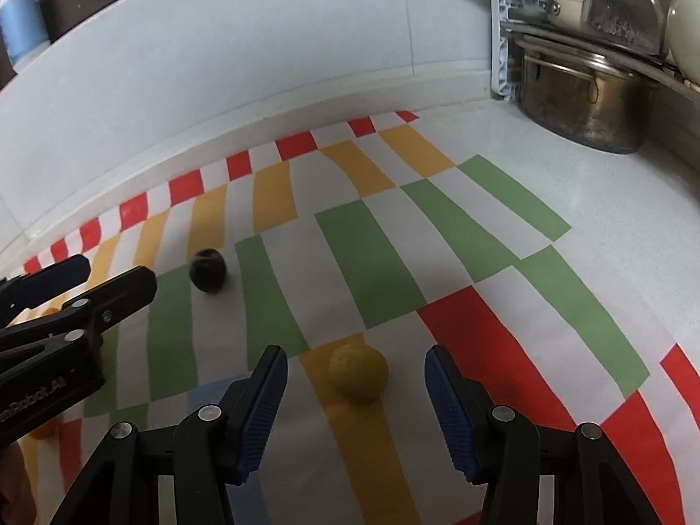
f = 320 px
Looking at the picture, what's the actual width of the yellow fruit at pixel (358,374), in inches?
Side to side, the width of the yellow fruit at pixel (358,374) is about 1.1 in.
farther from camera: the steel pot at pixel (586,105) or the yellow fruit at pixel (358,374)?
In terms of distance to the camera, between the steel pot at pixel (586,105) and the yellow fruit at pixel (358,374) the larger belongs to the steel pot.
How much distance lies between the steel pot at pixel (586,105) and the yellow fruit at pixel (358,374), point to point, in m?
The vector from the steel pot at pixel (586,105) to the yellow fruit at pixel (358,374) has a length of 0.362 m.
